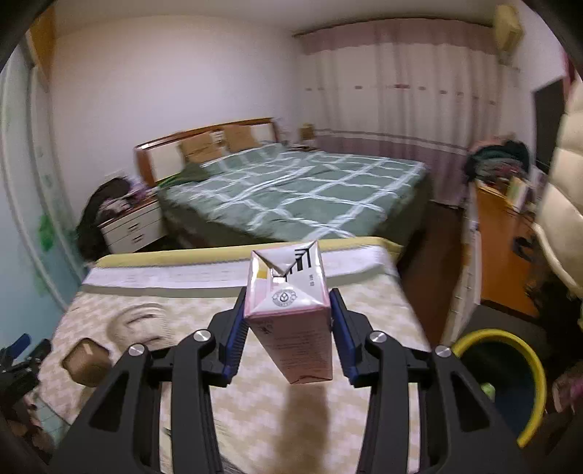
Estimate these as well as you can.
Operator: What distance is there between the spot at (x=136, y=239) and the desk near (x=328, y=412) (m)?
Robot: 2.08
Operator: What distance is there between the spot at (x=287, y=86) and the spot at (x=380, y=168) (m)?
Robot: 2.29
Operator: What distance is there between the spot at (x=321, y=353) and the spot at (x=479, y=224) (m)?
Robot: 1.15
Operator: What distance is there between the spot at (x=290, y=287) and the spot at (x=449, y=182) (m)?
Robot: 2.94
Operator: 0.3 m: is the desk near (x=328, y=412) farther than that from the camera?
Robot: no
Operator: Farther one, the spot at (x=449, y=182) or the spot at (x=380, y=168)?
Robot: spot at (x=449, y=182)
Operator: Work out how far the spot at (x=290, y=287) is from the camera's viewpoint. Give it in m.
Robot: 0.10
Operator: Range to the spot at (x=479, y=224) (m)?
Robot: 0.80
